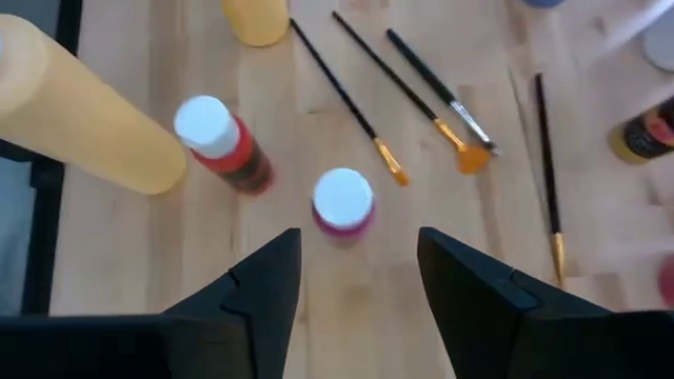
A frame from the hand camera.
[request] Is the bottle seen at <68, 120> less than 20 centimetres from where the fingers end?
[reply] yes
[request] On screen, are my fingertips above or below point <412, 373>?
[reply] above
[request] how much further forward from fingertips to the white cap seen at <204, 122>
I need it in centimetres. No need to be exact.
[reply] 7 centimetres
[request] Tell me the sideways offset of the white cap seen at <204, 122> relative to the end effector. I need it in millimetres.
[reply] left: 74 millimetres
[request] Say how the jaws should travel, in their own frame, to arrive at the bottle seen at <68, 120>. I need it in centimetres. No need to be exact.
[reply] left: 14 centimetres, up: 3 centimetres, forward: 6 centimetres
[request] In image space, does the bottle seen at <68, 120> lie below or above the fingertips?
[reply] above
